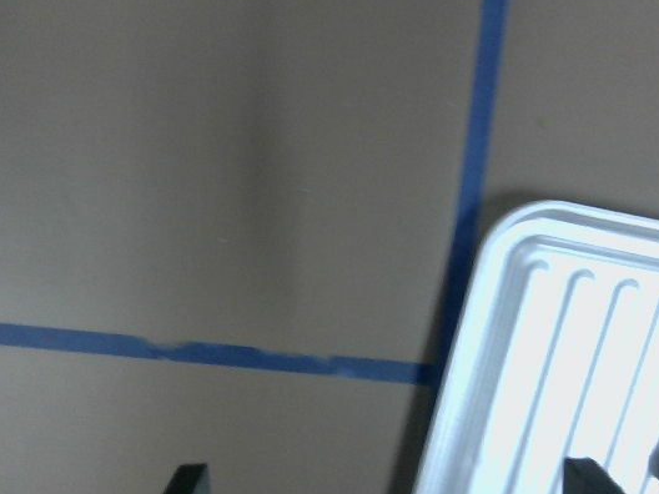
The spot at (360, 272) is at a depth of 0.25 m.
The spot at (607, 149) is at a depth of 0.24 m.
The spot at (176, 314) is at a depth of 0.25 m.
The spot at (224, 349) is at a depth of 0.25 m.
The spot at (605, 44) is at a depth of 0.24 m.
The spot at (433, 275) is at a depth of 0.25 m.
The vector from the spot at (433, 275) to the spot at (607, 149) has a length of 0.09 m.
